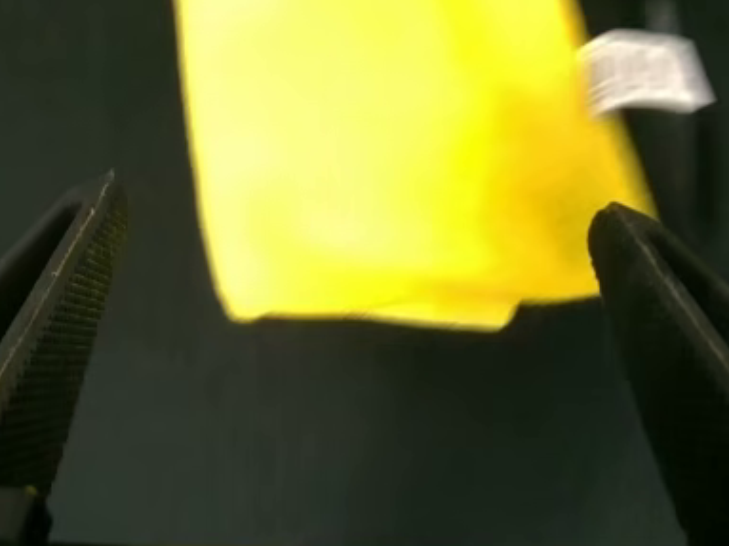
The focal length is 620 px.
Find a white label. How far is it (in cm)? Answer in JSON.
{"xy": [642, 63], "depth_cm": 22.0}
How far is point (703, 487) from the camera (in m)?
0.084
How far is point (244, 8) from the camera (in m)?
0.222
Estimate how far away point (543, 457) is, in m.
0.271
